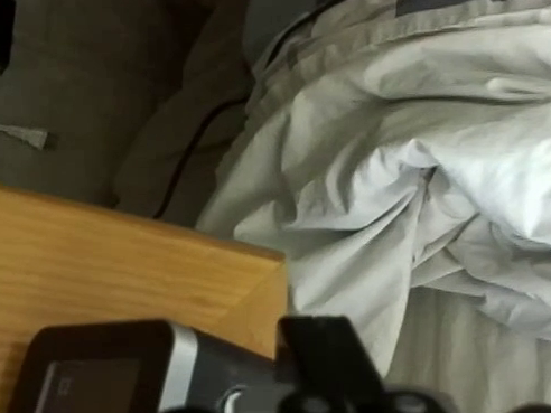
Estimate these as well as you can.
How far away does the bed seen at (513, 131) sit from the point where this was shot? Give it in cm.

It's about 44.1 cm away.

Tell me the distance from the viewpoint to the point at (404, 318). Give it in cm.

Looks like 56.9 cm.

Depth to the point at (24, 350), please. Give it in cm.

Depth: 22.5 cm.

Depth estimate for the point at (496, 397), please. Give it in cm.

Maybe 50.6 cm.

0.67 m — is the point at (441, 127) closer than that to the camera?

yes

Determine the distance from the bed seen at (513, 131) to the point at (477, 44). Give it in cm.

roughly 6.9 cm

